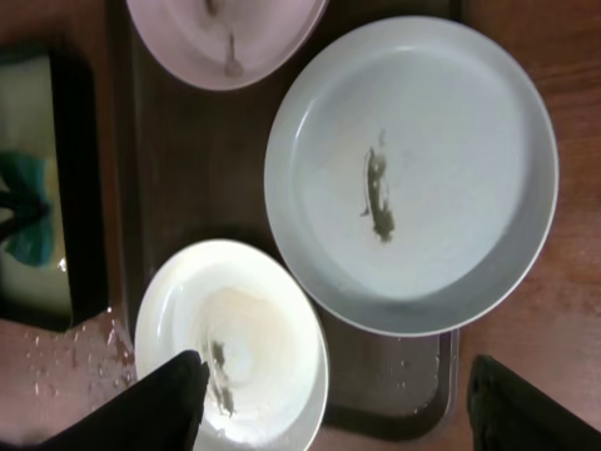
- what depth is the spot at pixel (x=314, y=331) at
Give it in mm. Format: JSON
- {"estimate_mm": 294}
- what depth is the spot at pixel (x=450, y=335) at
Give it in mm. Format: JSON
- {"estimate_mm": 262}
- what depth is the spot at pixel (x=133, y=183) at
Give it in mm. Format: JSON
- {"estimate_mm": 393}
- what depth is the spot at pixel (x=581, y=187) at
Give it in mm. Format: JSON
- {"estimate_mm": 218}
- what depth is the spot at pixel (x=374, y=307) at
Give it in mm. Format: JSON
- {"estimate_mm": 282}
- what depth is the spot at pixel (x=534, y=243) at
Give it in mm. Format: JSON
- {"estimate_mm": 217}
